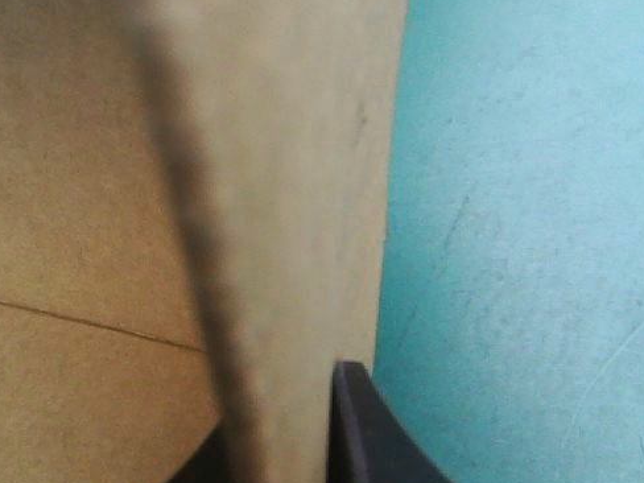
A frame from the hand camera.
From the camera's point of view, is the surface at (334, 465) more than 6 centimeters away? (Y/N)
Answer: Y
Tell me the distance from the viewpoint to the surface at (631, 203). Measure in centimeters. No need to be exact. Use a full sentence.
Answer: From the viewpoint of this photo, the surface at (631, 203) is 28 centimeters away.
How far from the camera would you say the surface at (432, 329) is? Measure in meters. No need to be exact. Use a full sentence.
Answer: Looking through the camera, the surface at (432, 329) is about 0.29 meters away.
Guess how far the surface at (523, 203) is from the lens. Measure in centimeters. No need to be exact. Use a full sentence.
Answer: From the lens, the surface at (523, 203) is about 29 centimeters away.
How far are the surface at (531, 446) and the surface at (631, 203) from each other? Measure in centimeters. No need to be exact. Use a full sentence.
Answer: The distance of the surface at (531, 446) from the surface at (631, 203) is about 11 centimeters.
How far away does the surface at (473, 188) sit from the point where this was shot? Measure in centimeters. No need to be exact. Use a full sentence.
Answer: Along the camera's viewing axis, the surface at (473, 188) is 30 centimeters out.
